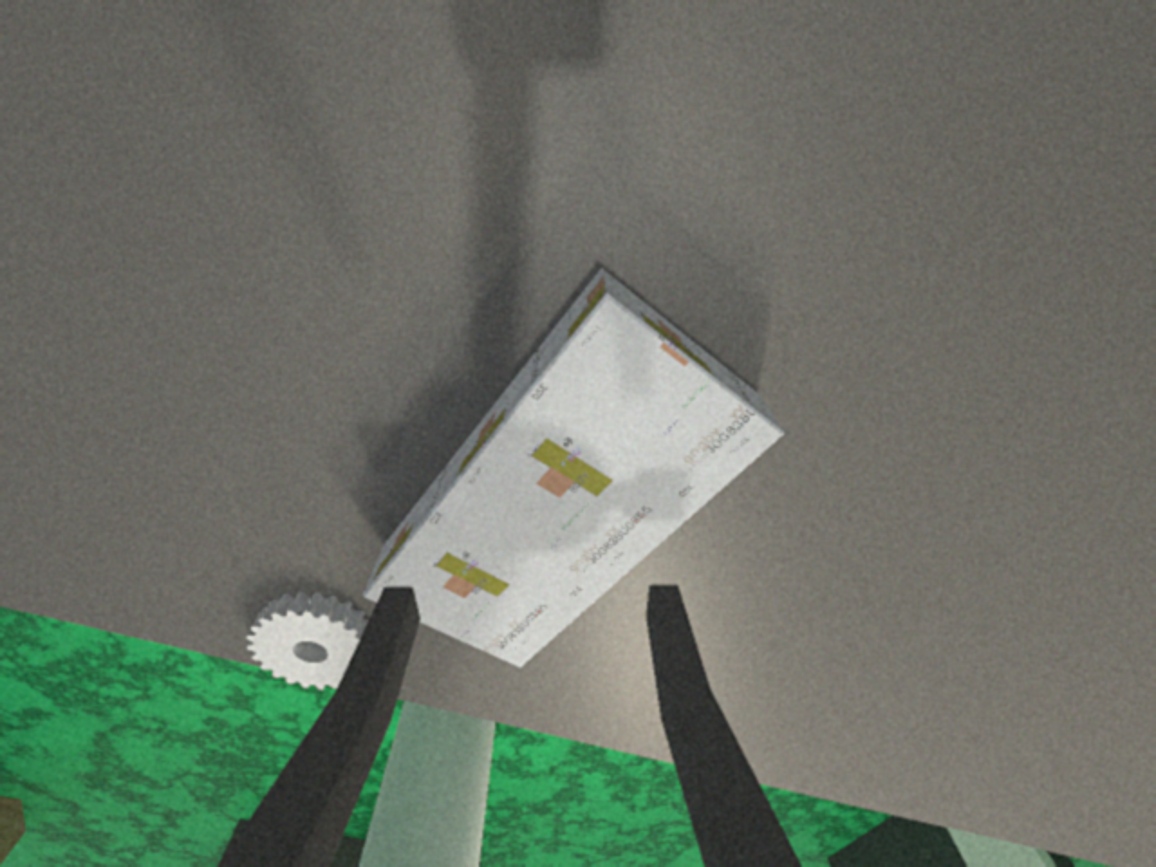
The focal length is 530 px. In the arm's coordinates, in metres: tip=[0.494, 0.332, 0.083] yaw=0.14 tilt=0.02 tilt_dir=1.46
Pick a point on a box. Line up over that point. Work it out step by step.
Box: at (573, 475)
Spot straight below the gripper: (539, 506)
Error right in the picture ~ 0.011 m
Error up in the picture ~ 0.012 m
Picture right, in the arm's axes = (cos(yaw), sin(yaw)) = (cos(0.14), sin(0.14)) = (0.990, 0.140)
Picture up, in the arm's axes = (-sin(yaw), cos(yaw)) = (-0.140, 0.990)
Move = error right * picture right + error up * picture up = 0.011 * (0.990, 0.140) + 0.012 * (-0.140, 0.990) = (0.009, 0.013) m
New position = tip + move = (0.494, 0.332) + (0.009, 0.013) = (0.503, 0.345) m
Length of the move = sqrt(0.009**2 + 0.013**2) = 0.016 m
Lined up to begin with (within 0.02 m)? 0.016 < 0.02, so yes
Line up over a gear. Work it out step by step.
Gear: at (306, 624)
Spot straight below the gripper: (539, 506)
Error right in the picture ~ -0.099 m
Error up in the picture ~ -0.074 m
Picture right, in the arm's axes = (cos(yaw), sin(yaw)) = (cos(0.14), sin(0.14)) = (0.990, 0.140)
Picture up, in the arm's axes = (-sin(yaw), cos(yaw)) = (-0.140, 0.990)
Move = error right * picture right + error up * picture up = -0.099 * (0.990, 0.140) + (-0.074) * (-0.140, 0.990) = (-0.088, -0.087) m
New position = tip + move = (0.494, 0.332) + (-0.088, -0.087) = (0.406, 0.245) m
Length of the move = sqrt((-0.088)**2 + (-0.087)**2) = 0.124 m
Lined up to begin with (within 0.02 m)? 0.124 >= 0.02, so no
